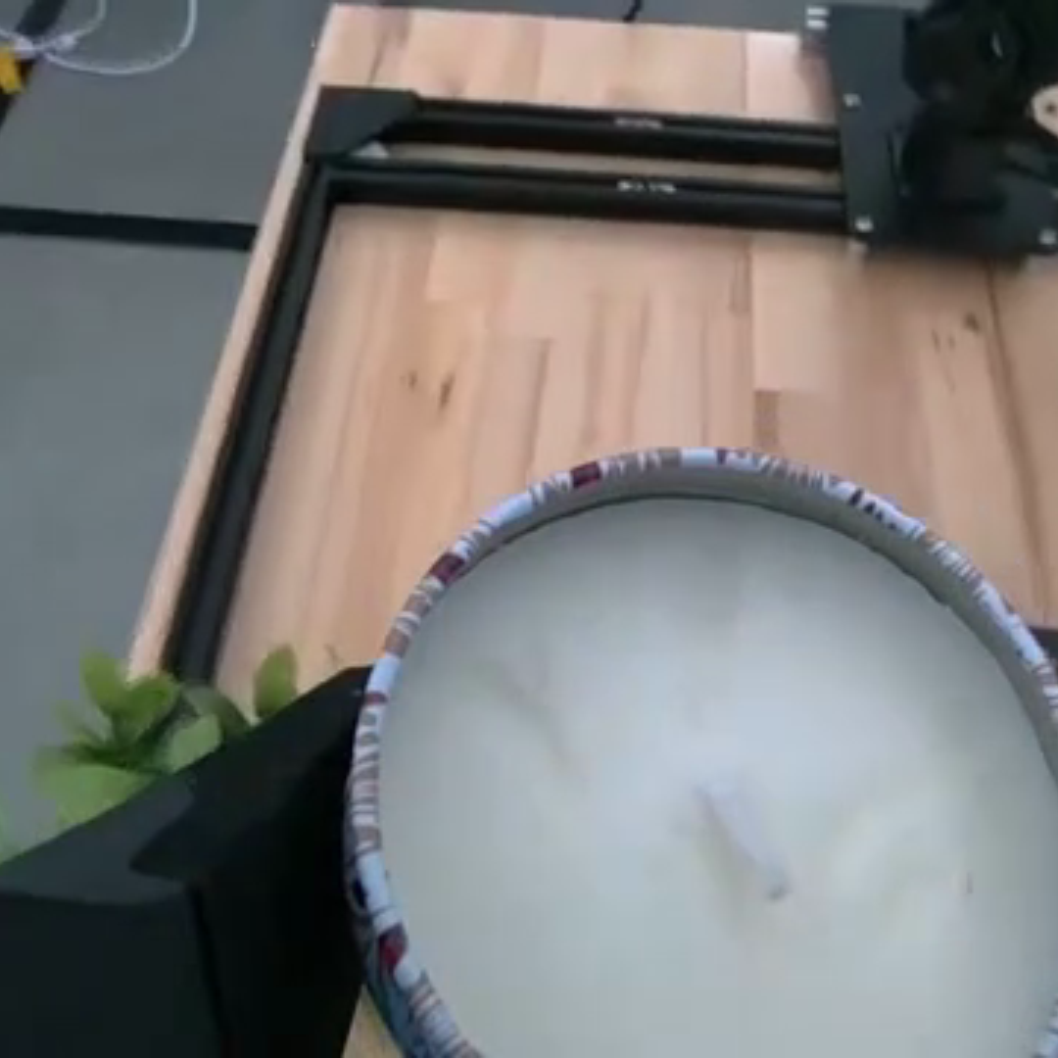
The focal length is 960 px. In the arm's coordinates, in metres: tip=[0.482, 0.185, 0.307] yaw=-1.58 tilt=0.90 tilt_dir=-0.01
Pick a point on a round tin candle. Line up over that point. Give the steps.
Round tin candle: at (721, 771)
Where the gripper would land: (692, 703)
Offset right in the picture ≈ 0.000 m
Offset up in the picture ≈ -0.015 m
Picture right, in the arm's axes = (cos(yaw), sin(yaw)) = (cos(-1.58), sin(-1.58)) = (-0.009, -1.000)
Picture up, in the arm's axes = (-sin(yaw), cos(yaw)) = (1.000, -0.009)
Move = offset right × picture right + offset up × picture up = 0.000 × (-0.009, -1.000) + (-0.015) × (1.000, -0.009) = (-0.015, 0.000) m
New position = tip + move = (0.482, 0.185) + (-0.015, 0.000) = (0.467, 0.185) m
Length of the move = √((-0.015)² + 0.000²) = 0.015 m
Lined up to begin with (within 0.02 m)? 0.015 < 0.02, so yes
